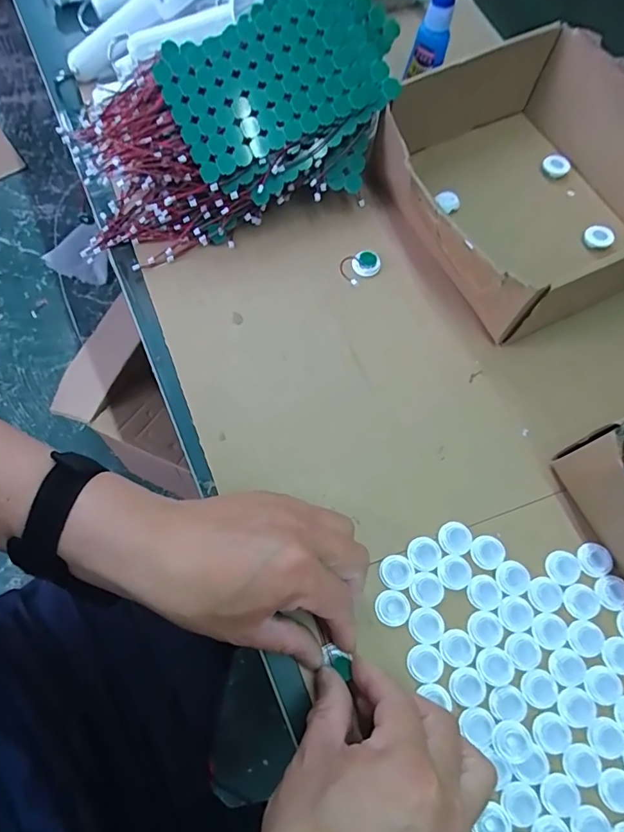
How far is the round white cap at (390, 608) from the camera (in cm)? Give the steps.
Edge pixels: (392, 589), (392, 627)
Real size ≈ 2.5 cm
Size in the image = 627 - 589 = 38 px
Focal length ≈ 490 px
Distance from the camera = focal length · real size / size in the image = 490 · 2.5 / 38 = 32.2 cm
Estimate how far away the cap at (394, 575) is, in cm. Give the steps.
Edge pixels: (398, 554), (398, 591)
Real size ≈ 2.5 cm
Size in the image = 591 - 554 = 37 px
Distance from the camera = focal length · real size / size in the image = 490 · 2.5 / 37 = 33.1 cm
